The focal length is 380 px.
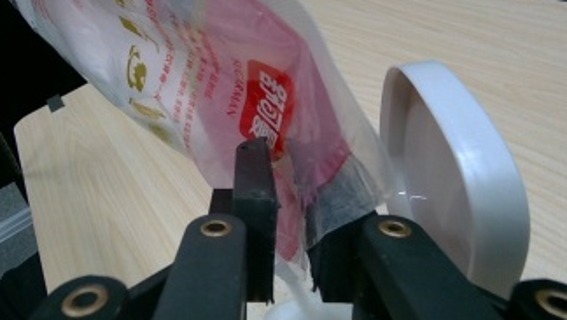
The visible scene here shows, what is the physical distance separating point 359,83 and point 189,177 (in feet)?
0.673

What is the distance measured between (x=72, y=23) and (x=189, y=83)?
0.062 meters

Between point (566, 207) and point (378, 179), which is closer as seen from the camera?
point (378, 179)

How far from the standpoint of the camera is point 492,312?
0.057m

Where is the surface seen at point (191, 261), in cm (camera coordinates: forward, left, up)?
(6.4, 1.6, -1.7)

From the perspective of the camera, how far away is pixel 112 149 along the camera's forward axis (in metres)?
0.423

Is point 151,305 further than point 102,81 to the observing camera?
No

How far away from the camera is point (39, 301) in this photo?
38.1 centimetres

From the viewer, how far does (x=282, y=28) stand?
0.290 ft

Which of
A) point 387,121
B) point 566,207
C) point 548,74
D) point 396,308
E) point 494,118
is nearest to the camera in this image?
point 396,308

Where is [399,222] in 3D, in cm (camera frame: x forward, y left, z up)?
(8.0, -2.3, -1.3)

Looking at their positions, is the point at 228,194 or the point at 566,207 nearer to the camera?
the point at 228,194

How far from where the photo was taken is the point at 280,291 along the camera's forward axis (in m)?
0.264

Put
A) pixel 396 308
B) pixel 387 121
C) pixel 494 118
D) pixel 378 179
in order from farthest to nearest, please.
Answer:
pixel 494 118 > pixel 387 121 > pixel 378 179 > pixel 396 308

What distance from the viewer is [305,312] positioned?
0.820 feet

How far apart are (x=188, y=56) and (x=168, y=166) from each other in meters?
0.279

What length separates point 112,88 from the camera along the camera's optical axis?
155 mm

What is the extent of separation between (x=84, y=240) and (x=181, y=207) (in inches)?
3.65

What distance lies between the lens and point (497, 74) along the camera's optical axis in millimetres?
380

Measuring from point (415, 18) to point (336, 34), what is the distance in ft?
0.322

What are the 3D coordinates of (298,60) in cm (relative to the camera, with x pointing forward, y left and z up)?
(9.0, -0.3, 2.4)

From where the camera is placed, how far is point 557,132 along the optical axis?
1.042 feet

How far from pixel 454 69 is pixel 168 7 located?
36.2cm
